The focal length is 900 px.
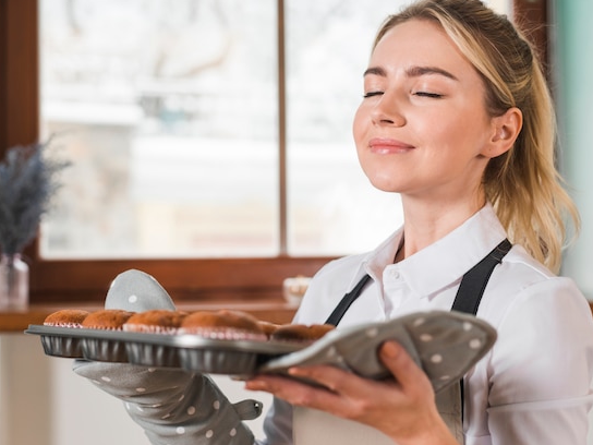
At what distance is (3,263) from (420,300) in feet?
4.21

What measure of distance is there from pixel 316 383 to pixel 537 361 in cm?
33

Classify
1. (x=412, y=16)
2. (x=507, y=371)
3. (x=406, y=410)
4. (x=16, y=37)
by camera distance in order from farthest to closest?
1. (x=16, y=37)
2. (x=412, y=16)
3. (x=507, y=371)
4. (x=406, y=410)

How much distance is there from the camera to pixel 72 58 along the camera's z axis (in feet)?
7.78

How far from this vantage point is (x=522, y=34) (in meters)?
1.33

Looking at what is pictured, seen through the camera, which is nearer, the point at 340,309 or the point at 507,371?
the point at 507,371

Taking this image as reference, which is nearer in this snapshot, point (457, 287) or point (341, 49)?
point (457, 287)

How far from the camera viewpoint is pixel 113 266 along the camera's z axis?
2350mm

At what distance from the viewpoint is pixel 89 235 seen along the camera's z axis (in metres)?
2.36

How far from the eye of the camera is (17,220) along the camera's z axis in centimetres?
210

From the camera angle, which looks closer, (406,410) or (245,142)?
(406,410)

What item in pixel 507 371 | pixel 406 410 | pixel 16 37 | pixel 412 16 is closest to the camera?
pixel 406 410

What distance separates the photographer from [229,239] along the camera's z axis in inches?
96.1

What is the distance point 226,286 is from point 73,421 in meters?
0.54

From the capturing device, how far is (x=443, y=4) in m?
1.24

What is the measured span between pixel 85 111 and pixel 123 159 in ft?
0.53

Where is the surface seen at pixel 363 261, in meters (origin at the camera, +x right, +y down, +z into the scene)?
(0.10, 0.06, 1.31)

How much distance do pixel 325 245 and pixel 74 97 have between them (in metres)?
0.78

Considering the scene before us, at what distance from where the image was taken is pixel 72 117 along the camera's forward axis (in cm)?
236

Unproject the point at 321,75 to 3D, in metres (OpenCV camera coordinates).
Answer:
(0.07, -0.40, 2.48)

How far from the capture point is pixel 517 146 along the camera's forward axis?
1.33 metres

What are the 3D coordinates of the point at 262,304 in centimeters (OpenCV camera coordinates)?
(-8, 20, 217)

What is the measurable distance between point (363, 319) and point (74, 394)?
42.7 inches
